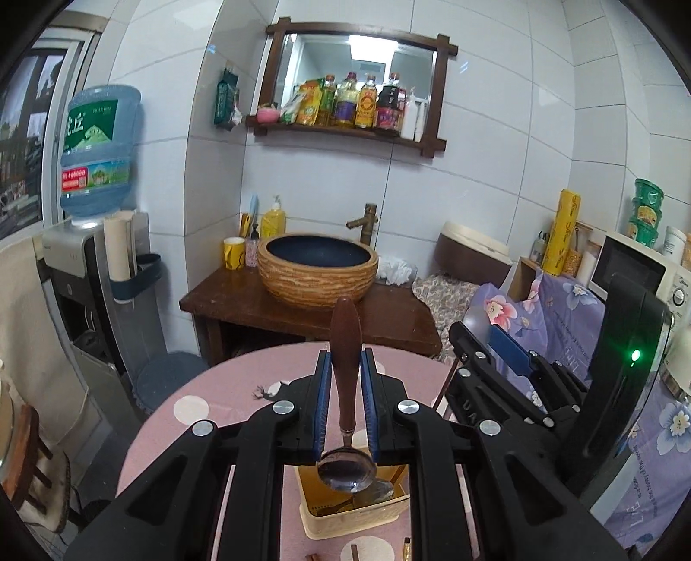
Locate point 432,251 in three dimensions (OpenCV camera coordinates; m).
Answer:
(0.364, -0.160, 1.064)

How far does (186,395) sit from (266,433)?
46.7 cm

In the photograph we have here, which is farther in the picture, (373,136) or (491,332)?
(373,136)

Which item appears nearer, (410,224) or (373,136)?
(373,136)

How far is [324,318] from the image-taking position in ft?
2.40

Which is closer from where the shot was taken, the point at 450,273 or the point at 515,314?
the point at 515,314

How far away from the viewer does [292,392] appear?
0.296 feet

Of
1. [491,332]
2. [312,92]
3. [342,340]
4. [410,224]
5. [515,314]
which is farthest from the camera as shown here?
[410,224]

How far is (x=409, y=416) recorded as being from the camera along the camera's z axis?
0.07m

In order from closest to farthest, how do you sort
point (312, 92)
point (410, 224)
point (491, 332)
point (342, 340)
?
point (342, 340)
point (491, 332)
point (312, 92)
point (410, 224)

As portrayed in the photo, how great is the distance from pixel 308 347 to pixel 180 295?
1.638 feet

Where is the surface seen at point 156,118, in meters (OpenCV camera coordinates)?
(-0.568, -0.512, 0.514)

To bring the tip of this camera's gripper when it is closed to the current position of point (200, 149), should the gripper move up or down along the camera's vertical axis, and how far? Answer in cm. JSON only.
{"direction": "up", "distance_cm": 45.7}

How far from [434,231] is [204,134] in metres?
0.92

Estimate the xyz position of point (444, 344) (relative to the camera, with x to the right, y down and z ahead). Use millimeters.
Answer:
(281, 158, 713)

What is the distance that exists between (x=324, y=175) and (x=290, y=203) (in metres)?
0.18

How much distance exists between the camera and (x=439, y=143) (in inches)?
33.04

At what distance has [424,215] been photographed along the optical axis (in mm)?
1005

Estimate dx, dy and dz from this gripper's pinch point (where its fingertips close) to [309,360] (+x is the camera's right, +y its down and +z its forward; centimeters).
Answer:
(-8.0, 12.2, 43.7)

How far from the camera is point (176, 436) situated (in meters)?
0.32

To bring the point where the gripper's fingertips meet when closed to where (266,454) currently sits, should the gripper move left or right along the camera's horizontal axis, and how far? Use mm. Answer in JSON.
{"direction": "left", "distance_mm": 21}

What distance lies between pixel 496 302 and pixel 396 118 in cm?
67.9

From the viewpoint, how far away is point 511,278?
1092mm

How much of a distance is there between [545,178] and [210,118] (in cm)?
135.6

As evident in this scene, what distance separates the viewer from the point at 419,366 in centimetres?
59.1

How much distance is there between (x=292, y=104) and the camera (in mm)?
769

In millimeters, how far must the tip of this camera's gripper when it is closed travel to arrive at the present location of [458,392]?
60
